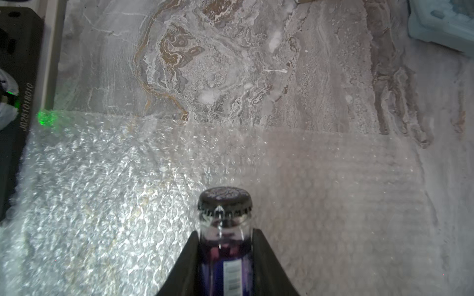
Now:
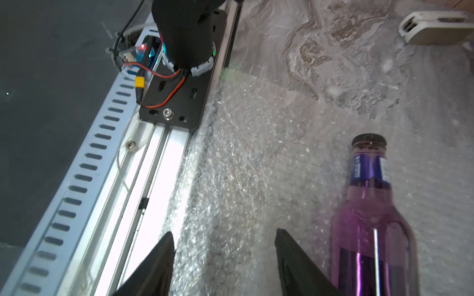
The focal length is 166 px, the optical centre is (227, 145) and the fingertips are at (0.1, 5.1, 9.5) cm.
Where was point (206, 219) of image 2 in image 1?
out of view
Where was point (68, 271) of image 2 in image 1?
out of view
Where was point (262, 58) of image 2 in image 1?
[104, 74]
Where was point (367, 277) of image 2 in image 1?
out of view
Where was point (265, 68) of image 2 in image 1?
[111, 89]
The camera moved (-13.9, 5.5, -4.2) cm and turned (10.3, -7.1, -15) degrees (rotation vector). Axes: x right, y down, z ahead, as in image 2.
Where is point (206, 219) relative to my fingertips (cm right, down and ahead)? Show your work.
In image 1: out of view, so can't triangulate
Depth by eye ≈ 16.4 cm
Right of the camera ≈ -2.1 cm
Down from the camera ≈ 6.8 cm
Offset = (right, down, depth) − fingertips = (-2.1, 6.8, 16.4) − (0.1, 5.1, 9.5) = (-2.2, 1.7, 6.9) cm
Between the fingers? no
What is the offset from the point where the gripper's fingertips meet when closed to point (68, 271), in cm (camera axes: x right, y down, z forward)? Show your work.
In image 1: out of view, so can't triangulate
Depth by eye ≈ 14.1 cm
Right of the camera ≈ -13.6 cm
Down from the camera ≈ 10.0 cm
Offset = (right, down, depth) − fingertips = (-13.6, 10.0, 14.1) − (0.1, 5.1, 9.5) = (-13.7, 4.9, 4.6) cm
Between the fingers? no
